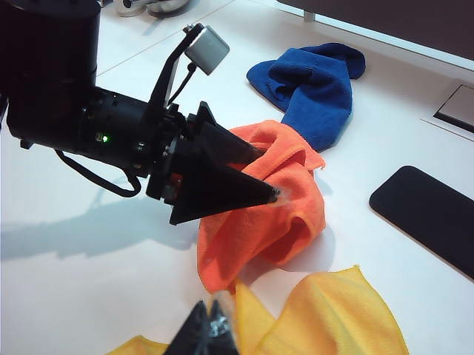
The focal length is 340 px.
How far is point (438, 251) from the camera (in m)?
0.346
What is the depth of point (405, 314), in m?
0.315
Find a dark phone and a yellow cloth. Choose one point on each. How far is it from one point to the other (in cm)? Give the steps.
Dark phone: at (428, 210), depth ≈ 37.4 cm
Yellow cloth: at (335, 314), depth ≈ 28.6 cm
Difference across the image ≈ 15.0 cm
Depth difference = 37.4 − 28.6 = 8.8 cm
Distance = √(difference across the image² + depth difference²) = √(15.0² + 8.8²) = 17.4 cm
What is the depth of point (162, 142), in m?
0.258
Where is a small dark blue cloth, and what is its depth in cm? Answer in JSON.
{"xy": [306, 83], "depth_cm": 50.1}
